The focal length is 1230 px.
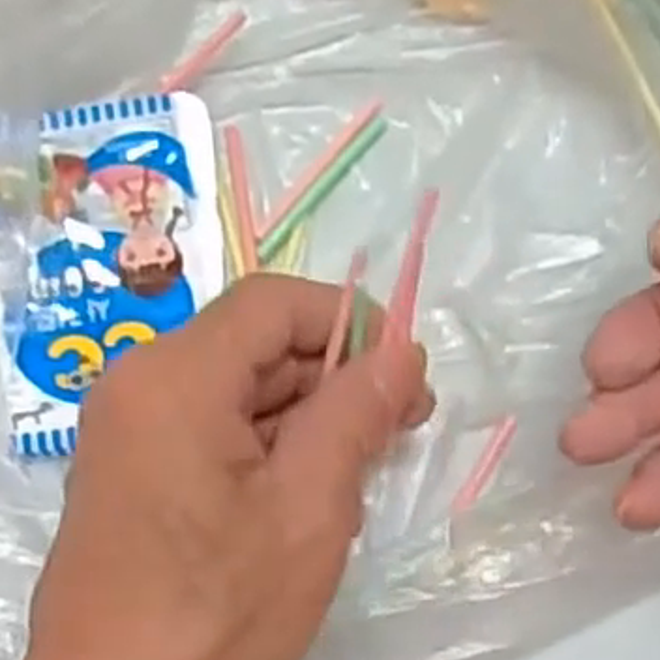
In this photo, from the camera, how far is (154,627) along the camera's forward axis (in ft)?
0.870

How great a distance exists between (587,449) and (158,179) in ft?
0.529

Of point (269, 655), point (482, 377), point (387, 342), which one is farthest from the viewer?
point (482, 377)

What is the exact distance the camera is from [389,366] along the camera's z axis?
1.068 feet

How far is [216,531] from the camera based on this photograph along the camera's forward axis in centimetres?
27.3

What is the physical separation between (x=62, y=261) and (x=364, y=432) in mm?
124

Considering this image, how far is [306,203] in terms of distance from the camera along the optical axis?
38.8cm

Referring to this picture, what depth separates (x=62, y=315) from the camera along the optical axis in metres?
0.377

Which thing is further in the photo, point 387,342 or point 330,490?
point 387,342

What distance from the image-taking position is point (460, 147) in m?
0.394

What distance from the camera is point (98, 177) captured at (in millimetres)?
384

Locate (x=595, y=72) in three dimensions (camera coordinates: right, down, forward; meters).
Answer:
(0.082, -0.080, 0.385)

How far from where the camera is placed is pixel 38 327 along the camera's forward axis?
374mm

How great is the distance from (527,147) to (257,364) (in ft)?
0.440

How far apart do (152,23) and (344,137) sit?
68 mm

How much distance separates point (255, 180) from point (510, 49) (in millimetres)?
91

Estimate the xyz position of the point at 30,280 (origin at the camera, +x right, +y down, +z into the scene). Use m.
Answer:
(-0.090, -0.015, 0.375)

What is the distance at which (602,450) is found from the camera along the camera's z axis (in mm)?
300

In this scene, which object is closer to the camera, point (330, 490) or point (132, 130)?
point (330, 490)

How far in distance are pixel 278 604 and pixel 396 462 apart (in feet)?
0.322

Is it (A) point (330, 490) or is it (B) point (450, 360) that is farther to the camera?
(B) point (450, 360)

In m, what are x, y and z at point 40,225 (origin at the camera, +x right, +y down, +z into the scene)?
(-0.087, -0.031, 0.377)

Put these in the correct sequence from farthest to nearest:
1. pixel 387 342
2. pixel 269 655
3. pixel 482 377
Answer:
pixel 482 377 → pixel 387 342 → pixel 269 655
